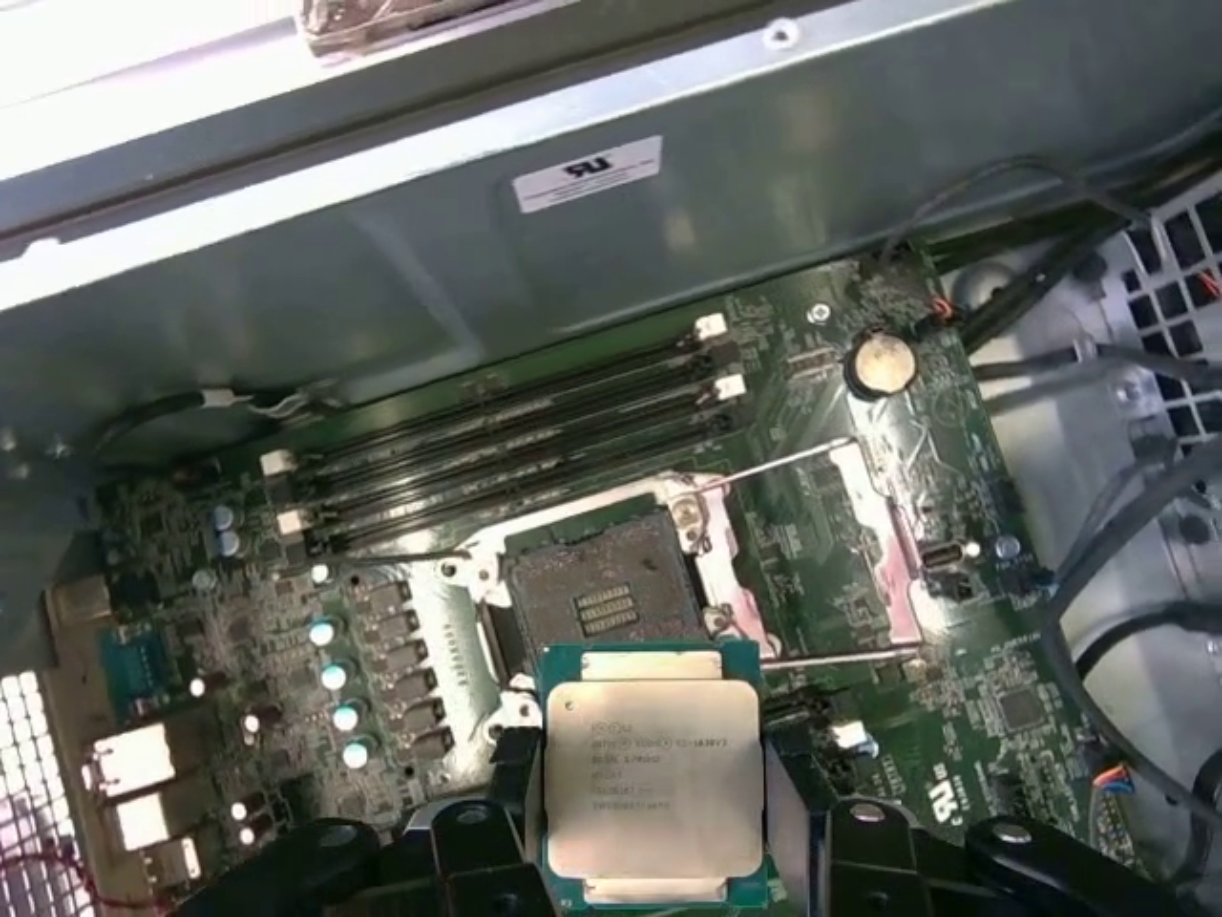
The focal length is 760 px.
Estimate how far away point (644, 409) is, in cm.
25.6
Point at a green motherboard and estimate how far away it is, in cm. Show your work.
Pixel: (766, 488)
Edge pixels: (112, 592), (1029, 546)
Size in pixels = √((1029 - 112)² + (592 - 546)²) = 918 px
Actual size ≈ 30.0 cm
Depth = focal length × actual size / size in pixels = 760 × 30.0 / 918 = 24.8 cm
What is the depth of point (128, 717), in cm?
24.4
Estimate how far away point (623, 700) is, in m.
0.152
